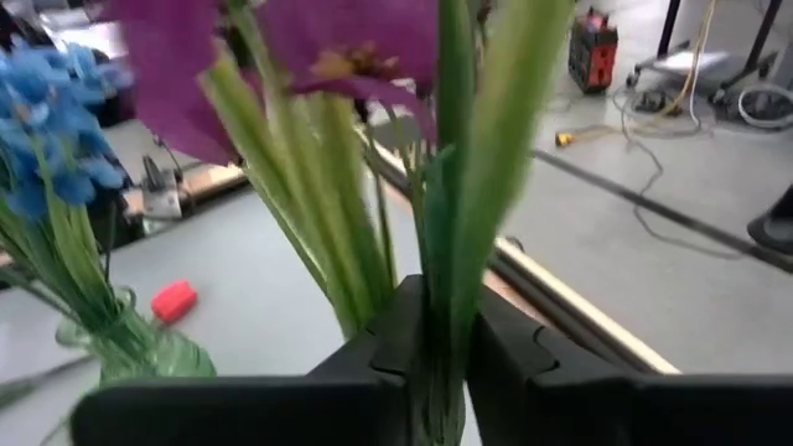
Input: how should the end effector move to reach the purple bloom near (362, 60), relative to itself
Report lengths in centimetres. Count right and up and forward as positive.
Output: [-1.9, +5.9, -0.6]
